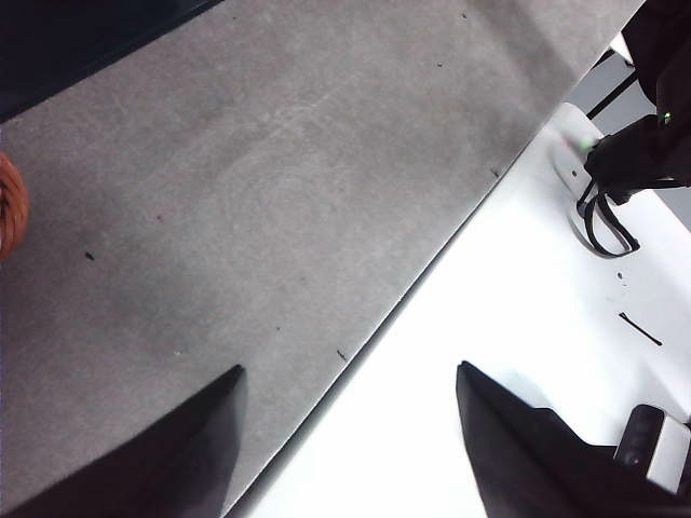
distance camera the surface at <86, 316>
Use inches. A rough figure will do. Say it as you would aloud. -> ten inches
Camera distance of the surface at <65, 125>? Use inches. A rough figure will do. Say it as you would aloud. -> eleven inches
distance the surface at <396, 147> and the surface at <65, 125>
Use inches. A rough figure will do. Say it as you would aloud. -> nine inches
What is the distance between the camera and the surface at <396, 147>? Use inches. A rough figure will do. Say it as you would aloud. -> fifteen inches
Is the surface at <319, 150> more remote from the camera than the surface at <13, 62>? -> yes
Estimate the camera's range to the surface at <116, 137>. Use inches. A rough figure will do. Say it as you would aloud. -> eleven inches
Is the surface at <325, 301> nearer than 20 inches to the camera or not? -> yes
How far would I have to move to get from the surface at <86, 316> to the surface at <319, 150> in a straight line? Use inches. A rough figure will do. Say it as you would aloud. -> seven inches
